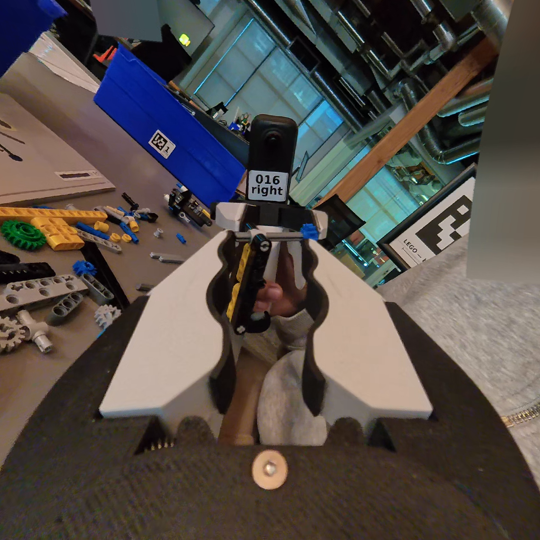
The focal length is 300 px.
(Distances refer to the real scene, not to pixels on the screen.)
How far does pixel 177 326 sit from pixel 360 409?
5.1cm

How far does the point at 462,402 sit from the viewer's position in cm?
6.4

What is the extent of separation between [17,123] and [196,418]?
338mm

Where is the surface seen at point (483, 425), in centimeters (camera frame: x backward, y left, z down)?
(-6.0, -4.4, 3.2)

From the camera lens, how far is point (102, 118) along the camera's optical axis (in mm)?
479

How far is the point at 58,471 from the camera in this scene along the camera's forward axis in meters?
0.05

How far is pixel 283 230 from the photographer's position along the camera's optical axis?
264 mm

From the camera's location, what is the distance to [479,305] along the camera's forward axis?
241 millimetres

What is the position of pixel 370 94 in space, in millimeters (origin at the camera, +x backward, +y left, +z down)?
(-4739, -1630, -2817)

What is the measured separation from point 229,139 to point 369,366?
569mm

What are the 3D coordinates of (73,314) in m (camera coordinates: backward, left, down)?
(-0.172, 0.111, 0.025)

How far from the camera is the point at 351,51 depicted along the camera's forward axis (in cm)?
427.6

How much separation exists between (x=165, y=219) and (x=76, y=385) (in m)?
0.33

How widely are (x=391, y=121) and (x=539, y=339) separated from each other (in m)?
4.62

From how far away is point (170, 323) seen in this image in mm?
85

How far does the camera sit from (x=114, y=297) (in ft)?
0.65

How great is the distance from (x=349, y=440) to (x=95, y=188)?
314 mm

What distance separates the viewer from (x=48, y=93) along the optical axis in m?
0.39
